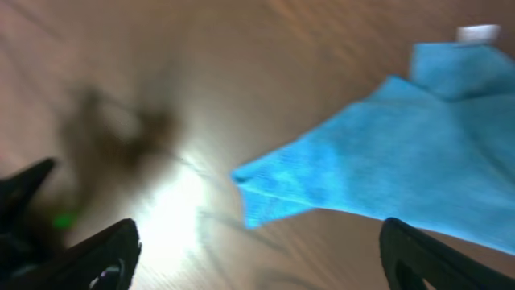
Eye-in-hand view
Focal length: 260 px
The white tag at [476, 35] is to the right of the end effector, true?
yes
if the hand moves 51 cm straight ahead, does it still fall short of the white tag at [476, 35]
no
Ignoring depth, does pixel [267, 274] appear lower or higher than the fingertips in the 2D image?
Pixel [267, 274] is lower in the 2D image.
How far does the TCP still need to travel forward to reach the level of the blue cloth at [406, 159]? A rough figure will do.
The forward distance from the fingertips along the gripper's axis to the blue cloth at [406, 159] is 0.16 m.
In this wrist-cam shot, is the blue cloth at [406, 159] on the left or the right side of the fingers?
The side of the gripper that the blue cloth at [406, 159] is on is the right.
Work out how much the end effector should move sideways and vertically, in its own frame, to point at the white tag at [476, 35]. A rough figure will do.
To line the gripper up with the white tag at [476, 35] in its own frame, it should move 0.22 m to the right and 0.06 m up.
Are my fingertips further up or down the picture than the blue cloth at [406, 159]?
In the picture, the fingertips appear further down.
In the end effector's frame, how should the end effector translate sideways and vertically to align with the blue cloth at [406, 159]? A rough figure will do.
In the gripper frame, pointing the fingers straight at the blue cloth at [406, 159] calls for a shift of 0.15 m to the right and 0.05 m down.
